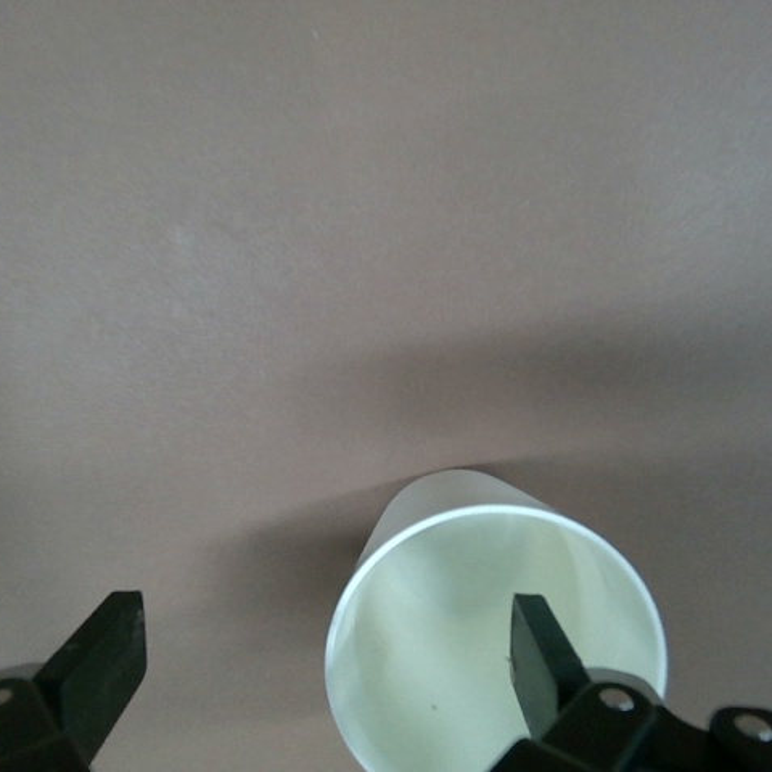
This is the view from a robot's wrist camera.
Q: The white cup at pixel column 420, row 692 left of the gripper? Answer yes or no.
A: No
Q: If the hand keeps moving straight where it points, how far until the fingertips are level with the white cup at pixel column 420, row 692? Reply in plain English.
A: Looks like 1.9 cm.
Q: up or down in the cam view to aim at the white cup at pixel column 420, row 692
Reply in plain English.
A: Go down to aim at the white cup at pixel column 420, row 692.
